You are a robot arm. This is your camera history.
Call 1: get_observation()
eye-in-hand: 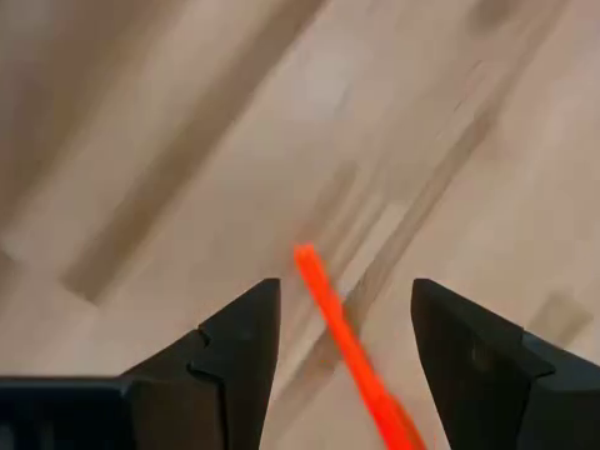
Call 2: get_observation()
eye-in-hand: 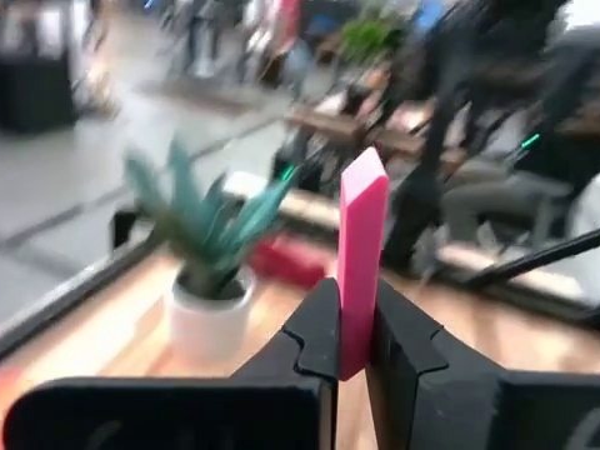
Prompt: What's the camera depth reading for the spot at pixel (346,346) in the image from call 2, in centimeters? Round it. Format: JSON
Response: {"value_cm": 9}

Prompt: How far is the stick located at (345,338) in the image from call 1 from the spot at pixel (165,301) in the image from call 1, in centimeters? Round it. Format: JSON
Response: {"value_cm": 8}

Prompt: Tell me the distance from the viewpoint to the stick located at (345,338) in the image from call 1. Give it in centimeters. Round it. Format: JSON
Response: {"value_cm": 19}

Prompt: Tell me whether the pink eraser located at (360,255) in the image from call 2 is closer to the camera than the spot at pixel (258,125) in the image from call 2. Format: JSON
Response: {"value": true}

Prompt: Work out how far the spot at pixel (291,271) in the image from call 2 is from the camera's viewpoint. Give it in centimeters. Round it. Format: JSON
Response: {"value_cm": 62}

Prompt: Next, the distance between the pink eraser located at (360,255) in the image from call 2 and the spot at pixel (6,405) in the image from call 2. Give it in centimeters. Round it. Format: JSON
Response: {"value_cm": 43}

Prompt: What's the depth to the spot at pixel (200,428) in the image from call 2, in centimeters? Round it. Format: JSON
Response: {"value_cm": 4}

